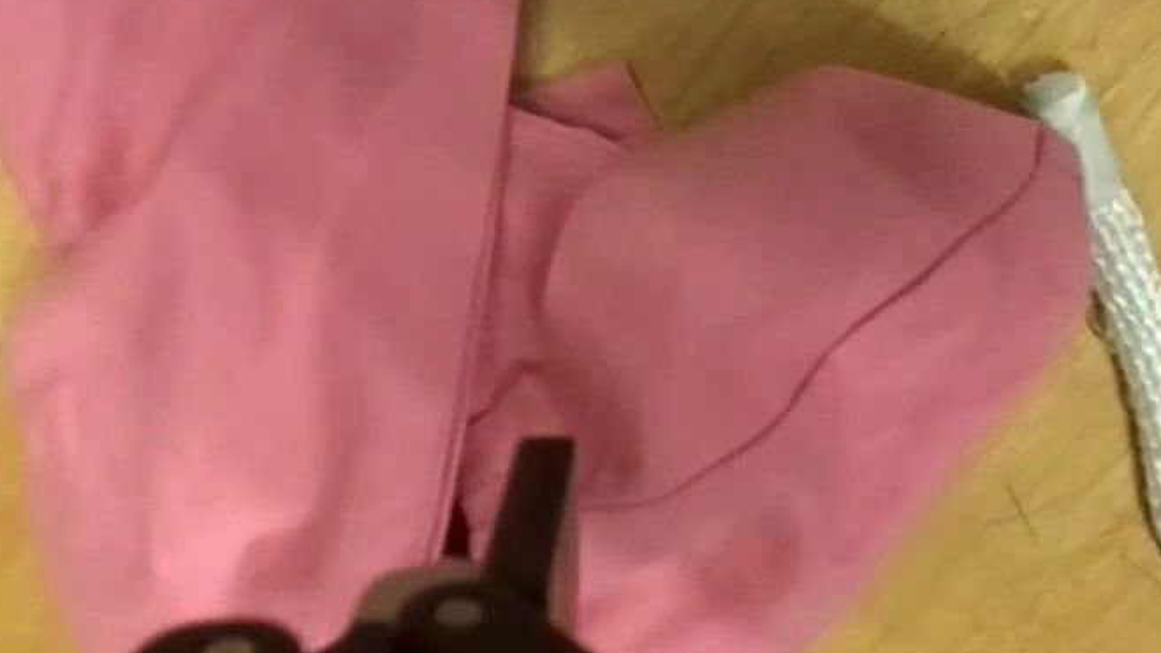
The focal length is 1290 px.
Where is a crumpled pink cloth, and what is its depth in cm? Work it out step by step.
Location: (291, 247)
Opposite edges: (16, 313), (1076, 160)
Apparent span = √((1076 − 16)² + (313 − 160)²) = 1071 px
Real span ≈ 21.5 cm
Distance from the camera = focal length × real span / apparent span = 1290 × 21.5 / 1071 = 25.9 cm
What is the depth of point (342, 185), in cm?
24.9
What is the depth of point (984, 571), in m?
0.331
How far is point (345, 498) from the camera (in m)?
0.244
